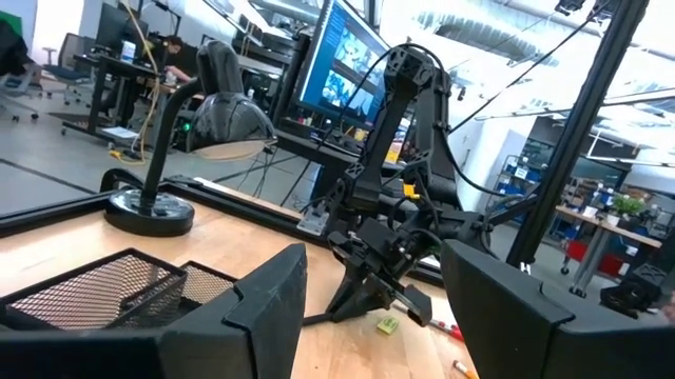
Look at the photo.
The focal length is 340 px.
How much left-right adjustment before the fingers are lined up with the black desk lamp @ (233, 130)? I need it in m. left 0.155
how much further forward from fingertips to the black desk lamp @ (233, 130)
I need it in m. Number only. 0.363
